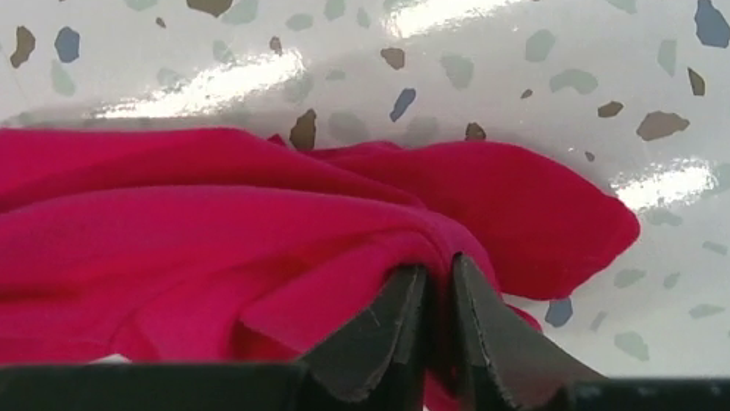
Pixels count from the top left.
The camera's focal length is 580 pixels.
Left/right offset of the red cloth at 207,244 with respect to the end effector? [centimeters] Tell me briefly.
Close to 8.7 centimeters to the left.
Along the approach vector, what's the offset from the TCP to the red cloth at 207,244? [centimeters] Tell me briefly.
The red cloth at 207,244: 4.2 centimeters.
